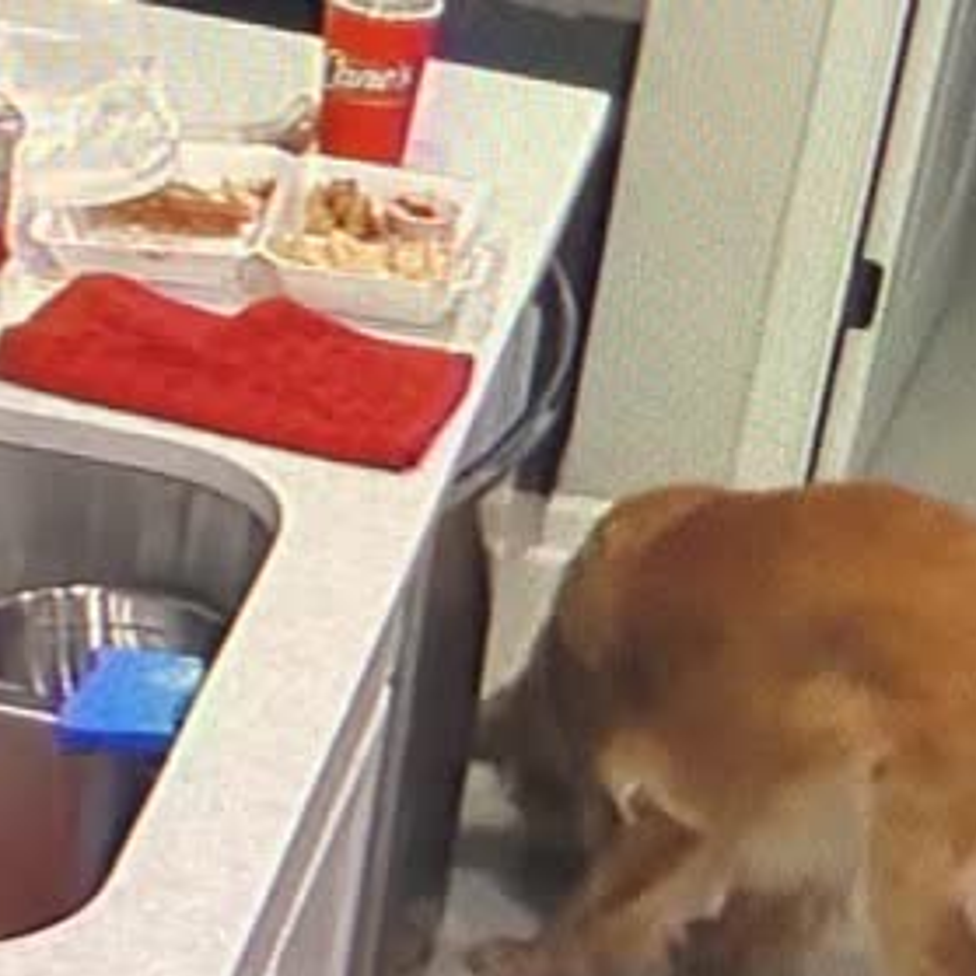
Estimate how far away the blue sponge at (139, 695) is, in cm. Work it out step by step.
Edges: (64, 701), (193, 701)
True size ~ 6.8 cm
Size in the image = 193 - 64 = 129 px
Focal length ~ 3370 px
Depth = focal length * true size / size in the image = 3370 * 6.8 / 129 = 177.6 cm
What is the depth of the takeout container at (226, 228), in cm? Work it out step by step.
Edges: (27, 210), (483, 265)
True size ~ 29.4 cm
Size in the image = sqrt((483 - 27)**2 + (265 - 210)**2) = 459 px
Depth = focal length * true size / size in the image = 3370 * 29.4 / 459 = 215.9 cm
